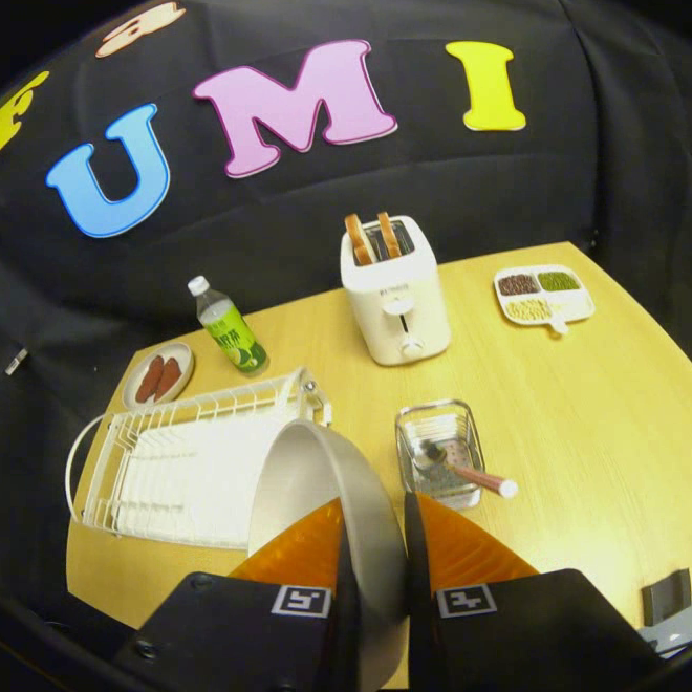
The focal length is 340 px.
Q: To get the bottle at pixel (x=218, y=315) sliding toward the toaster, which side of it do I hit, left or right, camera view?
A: left
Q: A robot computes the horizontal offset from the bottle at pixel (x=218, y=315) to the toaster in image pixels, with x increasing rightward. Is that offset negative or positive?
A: positive
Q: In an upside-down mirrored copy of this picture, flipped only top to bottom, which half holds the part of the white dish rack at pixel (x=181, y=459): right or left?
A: left
